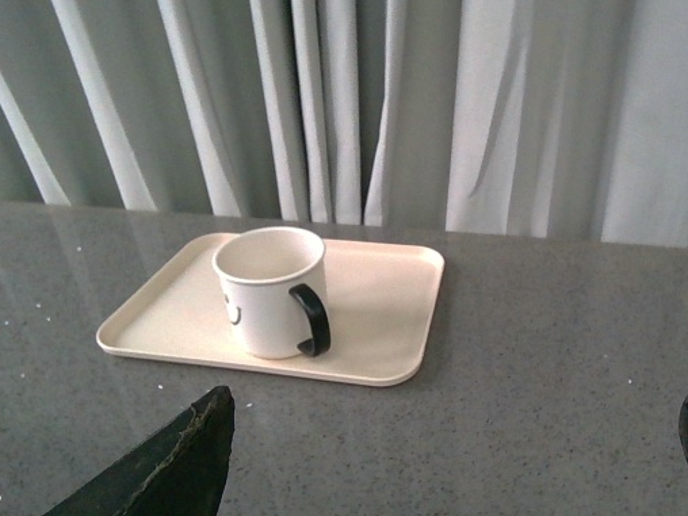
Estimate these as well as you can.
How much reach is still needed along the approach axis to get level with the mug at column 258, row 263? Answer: approximately 37.1 cm
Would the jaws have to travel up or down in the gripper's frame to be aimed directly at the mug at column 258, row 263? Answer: down
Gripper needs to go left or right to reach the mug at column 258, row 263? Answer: left
